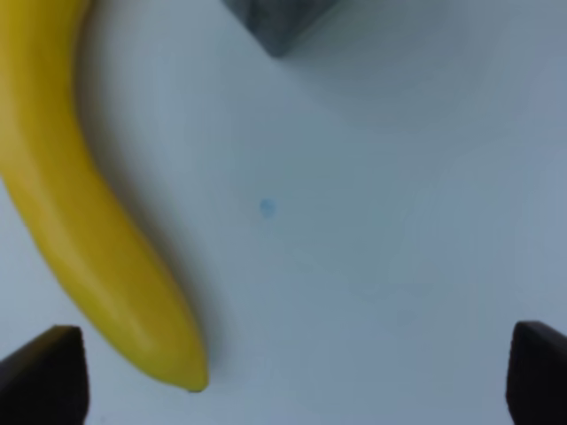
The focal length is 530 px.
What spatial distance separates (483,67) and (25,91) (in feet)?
0.587

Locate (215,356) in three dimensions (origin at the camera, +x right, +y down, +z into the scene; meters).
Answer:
(-0.029, 0.060, 0.230)

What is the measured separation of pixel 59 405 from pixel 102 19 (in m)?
0.153

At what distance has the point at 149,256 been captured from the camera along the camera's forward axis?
202 mm

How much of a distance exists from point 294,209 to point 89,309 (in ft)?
0.293

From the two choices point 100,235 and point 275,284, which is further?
point 275,284

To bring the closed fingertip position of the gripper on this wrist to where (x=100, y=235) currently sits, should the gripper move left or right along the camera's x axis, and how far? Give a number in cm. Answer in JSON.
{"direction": "left", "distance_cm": 6.8}

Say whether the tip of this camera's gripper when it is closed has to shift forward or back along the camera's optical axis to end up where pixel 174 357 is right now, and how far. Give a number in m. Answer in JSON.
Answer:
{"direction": "forward", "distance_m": 0.083}

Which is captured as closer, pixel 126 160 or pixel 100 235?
pixel 100 235

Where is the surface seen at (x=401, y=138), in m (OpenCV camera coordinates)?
(0.051, -0.033, 0.229)

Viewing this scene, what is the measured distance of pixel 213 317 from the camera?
228mm

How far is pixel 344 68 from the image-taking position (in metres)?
0.222

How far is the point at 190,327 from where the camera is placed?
0.690 feet

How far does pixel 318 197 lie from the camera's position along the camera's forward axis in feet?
0.746

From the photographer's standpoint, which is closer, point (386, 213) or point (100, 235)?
point (100, 235)

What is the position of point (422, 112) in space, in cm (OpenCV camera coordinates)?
(5.9, -4.4, 22.9)

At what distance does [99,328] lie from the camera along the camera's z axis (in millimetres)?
195

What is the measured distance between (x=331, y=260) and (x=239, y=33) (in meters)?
0.102

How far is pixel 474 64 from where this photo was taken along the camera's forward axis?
0.229 meters

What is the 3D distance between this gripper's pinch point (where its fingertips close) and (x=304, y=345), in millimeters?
119

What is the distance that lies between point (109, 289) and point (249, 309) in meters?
0.064

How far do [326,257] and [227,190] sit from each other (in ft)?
0.170

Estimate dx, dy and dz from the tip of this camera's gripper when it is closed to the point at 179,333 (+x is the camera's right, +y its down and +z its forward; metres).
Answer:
(-0.044, 0.014, 0.084)

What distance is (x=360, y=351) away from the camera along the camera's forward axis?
0.786 feet

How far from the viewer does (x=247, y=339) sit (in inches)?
9.11
